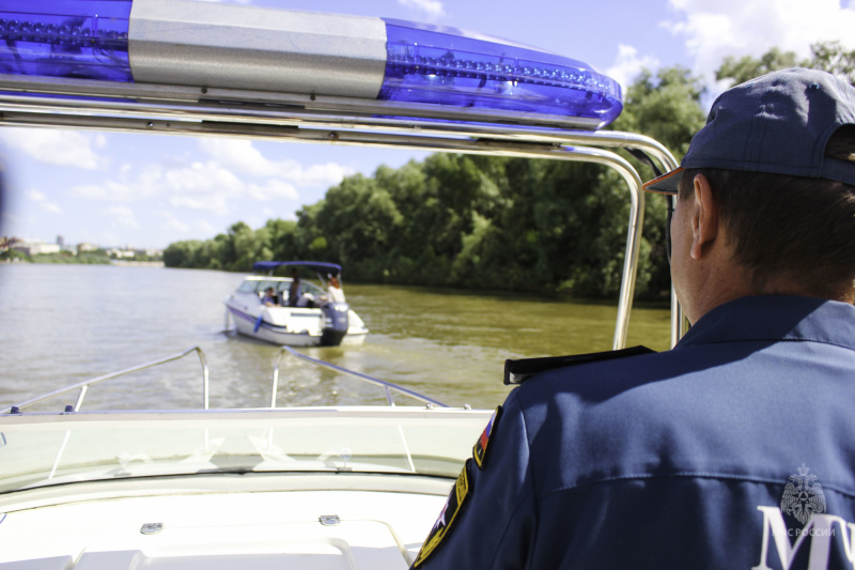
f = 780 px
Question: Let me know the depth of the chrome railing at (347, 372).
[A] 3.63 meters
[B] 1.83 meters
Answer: [A] 3.63 meters

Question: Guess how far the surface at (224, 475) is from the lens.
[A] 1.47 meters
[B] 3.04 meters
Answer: [B] 3.04 meters

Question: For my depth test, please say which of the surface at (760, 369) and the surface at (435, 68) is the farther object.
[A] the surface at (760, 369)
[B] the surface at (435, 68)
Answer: [B] the surface at (435, 68)

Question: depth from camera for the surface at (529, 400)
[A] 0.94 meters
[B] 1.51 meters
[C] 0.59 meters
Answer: [B] 1.51 meters

